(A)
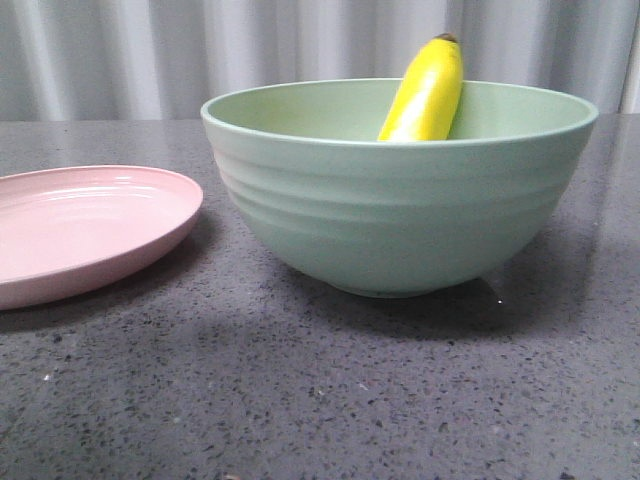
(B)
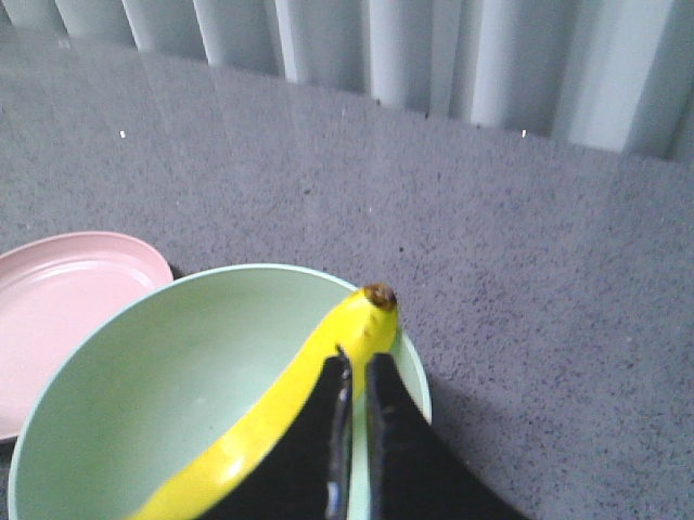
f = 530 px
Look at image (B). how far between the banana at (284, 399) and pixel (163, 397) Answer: 3.7 in
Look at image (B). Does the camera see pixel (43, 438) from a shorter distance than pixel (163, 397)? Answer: yes
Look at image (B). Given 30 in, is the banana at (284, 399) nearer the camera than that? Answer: yes
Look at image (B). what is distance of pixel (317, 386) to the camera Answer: 3.8 in
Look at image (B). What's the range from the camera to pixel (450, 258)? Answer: 18.0 in
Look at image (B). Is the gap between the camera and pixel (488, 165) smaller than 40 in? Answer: yes
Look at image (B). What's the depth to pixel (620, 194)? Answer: 20.0 in
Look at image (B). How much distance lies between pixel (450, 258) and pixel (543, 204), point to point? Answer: 4.6 in
